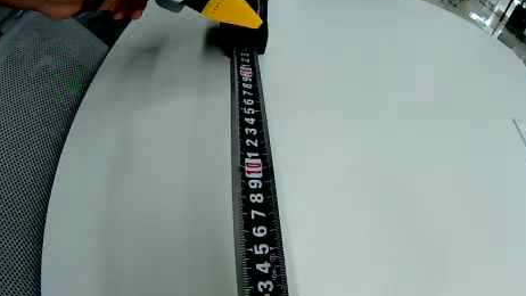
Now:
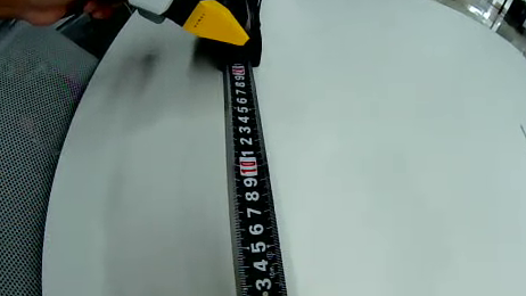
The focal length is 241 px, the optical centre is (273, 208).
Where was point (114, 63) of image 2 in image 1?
[122, 53]
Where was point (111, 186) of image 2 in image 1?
[116, 164]
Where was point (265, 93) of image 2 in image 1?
[269, 82]
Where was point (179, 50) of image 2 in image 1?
[188, 40]
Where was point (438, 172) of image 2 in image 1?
[433, 157]
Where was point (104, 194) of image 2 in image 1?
[109, 172]
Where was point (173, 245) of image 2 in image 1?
[177, 218]
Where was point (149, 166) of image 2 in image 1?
[156, 145]
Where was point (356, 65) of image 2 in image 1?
[355, 59]
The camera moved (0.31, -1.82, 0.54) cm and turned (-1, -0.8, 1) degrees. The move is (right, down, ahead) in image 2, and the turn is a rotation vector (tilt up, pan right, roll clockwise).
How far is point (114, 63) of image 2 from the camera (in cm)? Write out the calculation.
In image 1: (122, 53)
Lens distortion: too large to triangulate
Estimated depth ≈ 21.1 cm
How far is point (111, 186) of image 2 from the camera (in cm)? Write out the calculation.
In image 1: (116, 164)
Lens distortion: too large to triangulate
Estimated depth ≈ 15.5 cm
